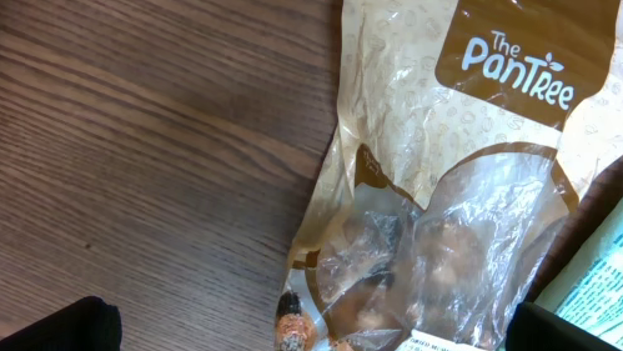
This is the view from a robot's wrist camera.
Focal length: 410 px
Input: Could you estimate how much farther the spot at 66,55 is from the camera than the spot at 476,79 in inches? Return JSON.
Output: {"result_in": 1.7}
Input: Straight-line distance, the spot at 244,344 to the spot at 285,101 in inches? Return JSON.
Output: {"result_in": 5.6}
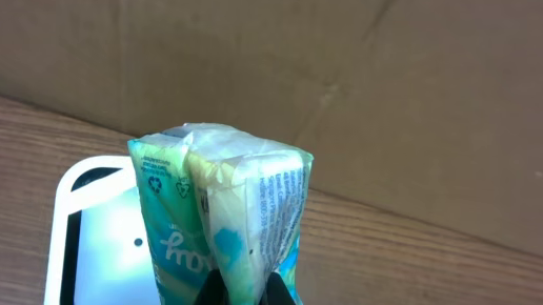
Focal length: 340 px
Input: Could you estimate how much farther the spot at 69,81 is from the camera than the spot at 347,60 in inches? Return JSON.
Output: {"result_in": 1.8}
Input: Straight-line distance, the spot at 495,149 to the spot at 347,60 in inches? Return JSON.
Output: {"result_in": 5.7}
